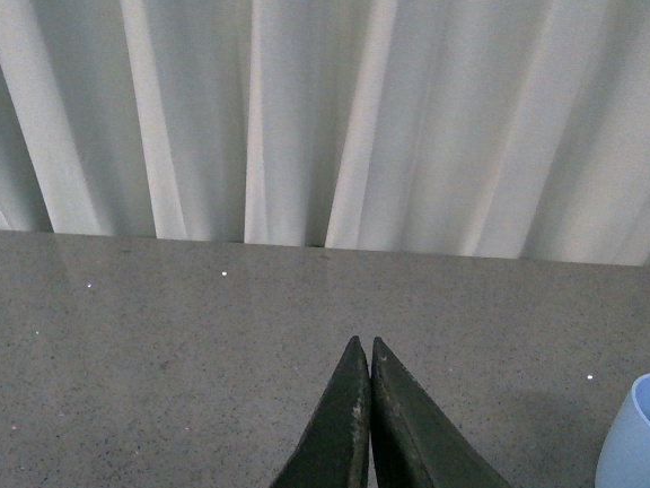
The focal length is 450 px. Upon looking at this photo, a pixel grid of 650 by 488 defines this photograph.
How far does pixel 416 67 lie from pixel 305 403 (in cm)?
38.9

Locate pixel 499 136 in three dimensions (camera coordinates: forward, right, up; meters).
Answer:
(0.577, 0.221, 0.136)

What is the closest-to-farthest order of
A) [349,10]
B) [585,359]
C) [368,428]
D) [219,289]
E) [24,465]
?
[368,428] → [24,465] → [585,359] → [349,10] → [219,289]

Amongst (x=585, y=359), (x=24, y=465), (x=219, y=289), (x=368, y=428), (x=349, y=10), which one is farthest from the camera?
(x=219, y=289)

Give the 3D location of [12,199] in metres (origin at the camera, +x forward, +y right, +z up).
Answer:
(0.651, -0.458, 0.066)

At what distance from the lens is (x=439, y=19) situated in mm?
502

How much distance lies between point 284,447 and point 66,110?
474 millimetres

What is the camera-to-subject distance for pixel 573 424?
1.328ft

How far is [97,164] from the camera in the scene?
1.971 ft

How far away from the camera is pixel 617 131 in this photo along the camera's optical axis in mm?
560

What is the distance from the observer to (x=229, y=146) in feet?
1.958

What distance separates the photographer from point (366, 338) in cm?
49.5

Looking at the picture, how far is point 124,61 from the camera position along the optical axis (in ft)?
1.762

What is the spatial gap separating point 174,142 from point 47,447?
1.164ft

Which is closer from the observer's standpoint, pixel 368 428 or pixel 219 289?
pixel 368 428

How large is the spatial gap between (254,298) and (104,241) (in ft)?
0.897

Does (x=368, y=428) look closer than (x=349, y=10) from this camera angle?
Yes

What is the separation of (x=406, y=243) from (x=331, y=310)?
192 millimetres

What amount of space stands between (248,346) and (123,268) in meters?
0.239

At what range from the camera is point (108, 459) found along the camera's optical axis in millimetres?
355

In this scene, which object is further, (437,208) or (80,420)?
(437,208)

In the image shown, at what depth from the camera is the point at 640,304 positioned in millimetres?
568

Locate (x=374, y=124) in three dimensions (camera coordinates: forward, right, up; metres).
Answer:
(0.549, 0.059, 0.143)
